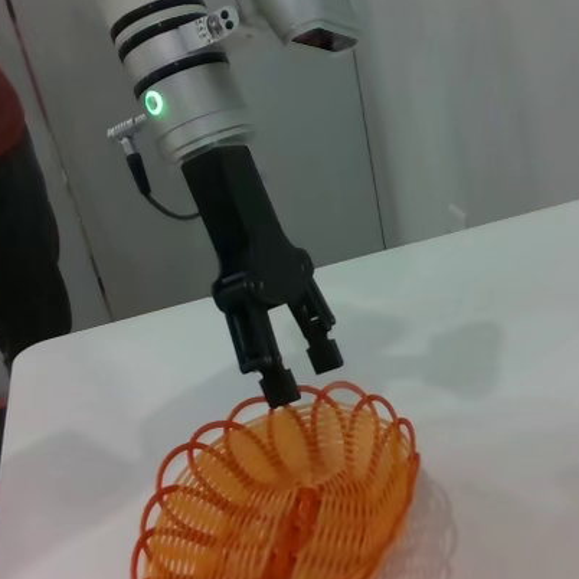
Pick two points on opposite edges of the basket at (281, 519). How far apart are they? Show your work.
Actual size ~ 13.7 cm
Edges: (151, 499), (412, 499)
Apparent size = 412 - 151 = 261 px
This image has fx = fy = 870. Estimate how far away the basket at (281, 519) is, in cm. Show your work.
Distance = focal length * actual size / apparent size = 870 * 13.7 / 261 = 45.7 cm
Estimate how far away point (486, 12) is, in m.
1.382
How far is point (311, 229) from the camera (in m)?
2.270
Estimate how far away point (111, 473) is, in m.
0.562
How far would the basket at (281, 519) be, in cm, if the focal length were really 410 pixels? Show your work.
Distance = focal length * actual size / apparent size = 410 * 13.7 / 261 = 21.5 cm
